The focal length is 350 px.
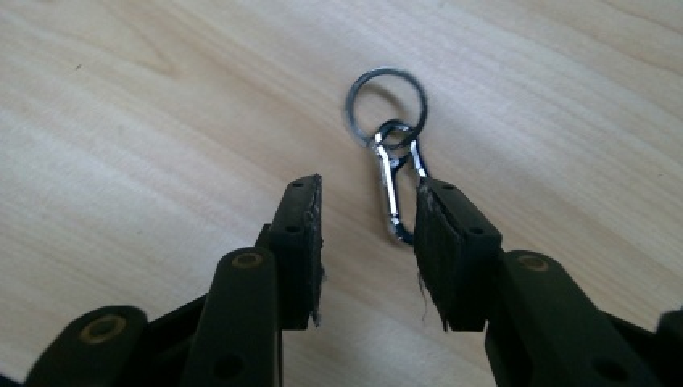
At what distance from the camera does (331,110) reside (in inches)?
5.23

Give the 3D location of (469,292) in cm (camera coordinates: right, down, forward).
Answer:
(2.8, 2.2, 7.6)

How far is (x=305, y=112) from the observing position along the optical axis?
0.13 meters

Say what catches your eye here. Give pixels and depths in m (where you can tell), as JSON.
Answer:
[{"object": "key ring", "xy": [390, 153]}, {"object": "wooden table", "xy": [147, 97], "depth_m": 0.129}]

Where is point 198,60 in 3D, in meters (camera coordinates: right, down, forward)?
(-0.052, -0.049, 0.129)

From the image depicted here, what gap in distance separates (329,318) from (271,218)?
1.81 inches

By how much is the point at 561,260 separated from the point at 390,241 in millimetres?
72

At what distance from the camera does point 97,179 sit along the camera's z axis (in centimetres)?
13.0

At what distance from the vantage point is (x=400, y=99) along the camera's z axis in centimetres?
13.4

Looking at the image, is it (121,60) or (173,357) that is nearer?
(173,357)

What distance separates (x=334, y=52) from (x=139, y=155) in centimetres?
8.3

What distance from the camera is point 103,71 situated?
0.417ft

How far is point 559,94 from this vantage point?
13.8 centimetres

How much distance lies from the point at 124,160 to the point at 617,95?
194mm

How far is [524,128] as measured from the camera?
13.8 cm

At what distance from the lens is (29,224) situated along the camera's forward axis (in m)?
0.13

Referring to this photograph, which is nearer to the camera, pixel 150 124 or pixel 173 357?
pixel 173 357
